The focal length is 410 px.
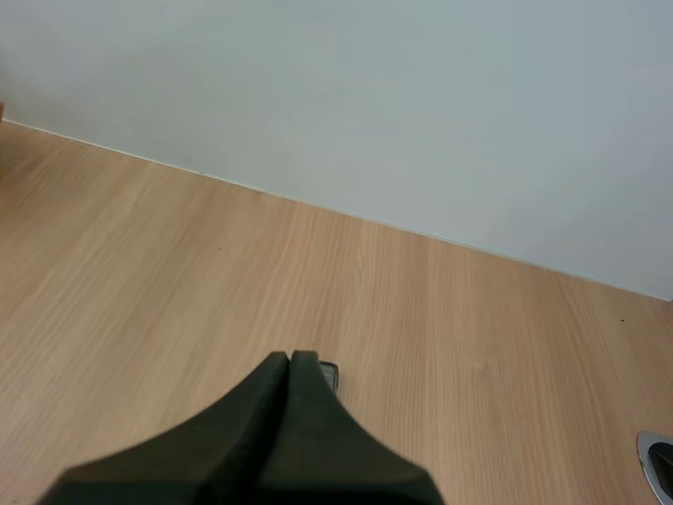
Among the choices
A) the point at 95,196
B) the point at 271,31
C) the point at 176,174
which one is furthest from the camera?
the point at 176,174

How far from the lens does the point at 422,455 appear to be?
32.3 cm

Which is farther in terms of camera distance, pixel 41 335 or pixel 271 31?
pixel 271 31

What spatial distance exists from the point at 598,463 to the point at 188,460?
41.2cm

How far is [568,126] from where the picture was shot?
37.1 centimetres

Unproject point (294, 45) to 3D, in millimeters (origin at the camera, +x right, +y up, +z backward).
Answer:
(-39, 189, -362)

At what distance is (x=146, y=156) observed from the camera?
48.7 centimetres

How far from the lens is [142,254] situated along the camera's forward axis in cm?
39.7

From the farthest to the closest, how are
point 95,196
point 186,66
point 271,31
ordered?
point 95,196
point 186,66
point 271,31

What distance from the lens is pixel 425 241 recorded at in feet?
1.61

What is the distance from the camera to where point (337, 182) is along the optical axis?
464 mm

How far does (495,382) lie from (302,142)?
0.31 meters

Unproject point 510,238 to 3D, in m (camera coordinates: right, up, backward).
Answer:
(0.202, 0.022, -0.478)

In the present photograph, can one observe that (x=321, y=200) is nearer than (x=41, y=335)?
No

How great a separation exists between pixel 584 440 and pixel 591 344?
4.55 inches

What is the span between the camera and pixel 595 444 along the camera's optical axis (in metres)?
0.36

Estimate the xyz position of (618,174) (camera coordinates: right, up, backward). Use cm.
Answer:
(27.4, 8.1, -39.6)

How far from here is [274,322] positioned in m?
0.38

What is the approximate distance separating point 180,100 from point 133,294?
206 millimetres

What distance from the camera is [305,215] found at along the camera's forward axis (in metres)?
0.48

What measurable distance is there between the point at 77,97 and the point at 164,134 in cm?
9.9

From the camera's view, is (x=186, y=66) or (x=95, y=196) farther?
(x=95, y=196)

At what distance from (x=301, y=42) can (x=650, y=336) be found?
0.49 metres
